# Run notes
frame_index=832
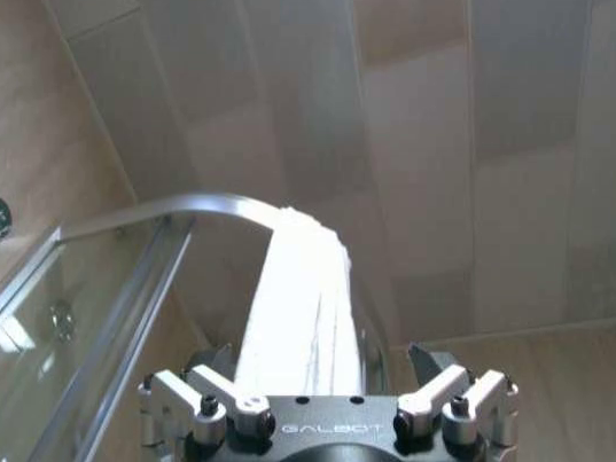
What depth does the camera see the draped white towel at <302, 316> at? 27.4in.
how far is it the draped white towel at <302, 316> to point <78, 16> 40.0in.
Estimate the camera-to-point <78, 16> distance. 44.1in.
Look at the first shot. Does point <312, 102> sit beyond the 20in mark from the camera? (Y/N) Y.
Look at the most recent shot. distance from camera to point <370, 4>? 40.5in.
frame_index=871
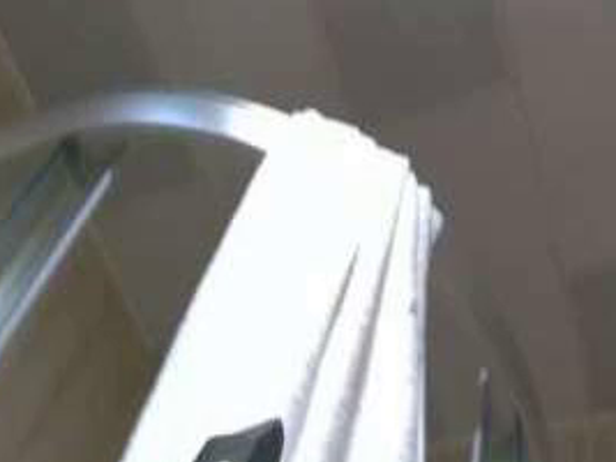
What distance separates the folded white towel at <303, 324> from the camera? 26.8in.
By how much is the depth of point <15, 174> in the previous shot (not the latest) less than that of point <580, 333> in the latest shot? 17.0in.
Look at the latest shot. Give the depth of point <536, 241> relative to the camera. 52.4in.
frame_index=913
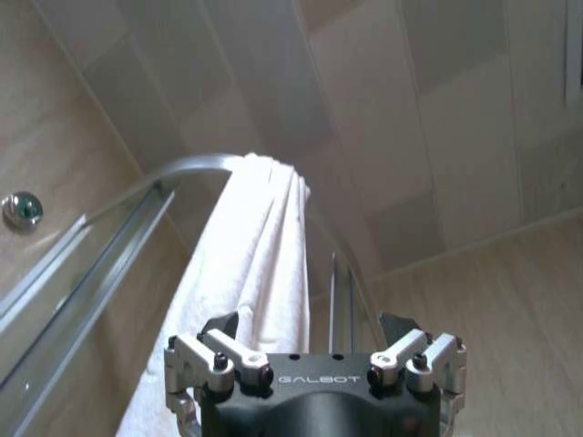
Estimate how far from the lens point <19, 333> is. 32.0in.
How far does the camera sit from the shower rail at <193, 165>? 34.6in.
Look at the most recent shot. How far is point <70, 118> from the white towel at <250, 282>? 42.8in.
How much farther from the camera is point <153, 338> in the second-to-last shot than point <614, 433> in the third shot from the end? 18.8in.
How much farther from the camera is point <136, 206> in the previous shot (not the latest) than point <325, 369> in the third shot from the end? 36.4in.
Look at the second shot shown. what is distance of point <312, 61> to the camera 50.8in.
